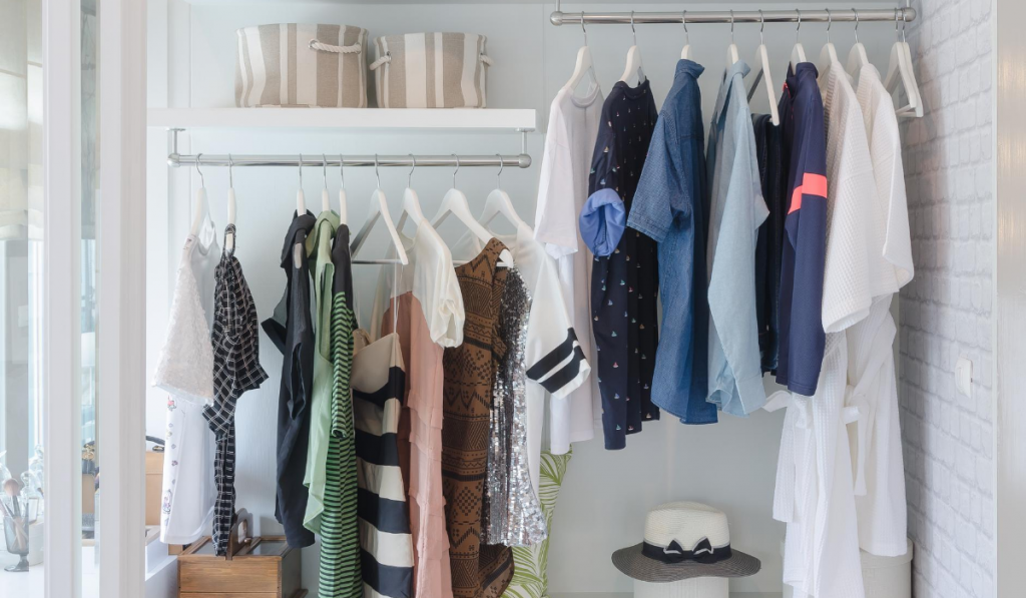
Operator: From this vantage point, how far off is the point at (46, 190) (m)?
Robot: Approx. 1.63 m.
Operator: In this picture, how far from the camera is the white plastic hanger at (764, 74) (m)?
Robot: Approx. 2.30 m.
Operator: please estimate depth for the white bathrobe at (879, 336)
Use m.
Robot: Approx. 2.30 m.
Operator: Compute the depth of the point at (1003, 271) in camera coordinates. Use m.
Robot: Approx. 2.09 m.
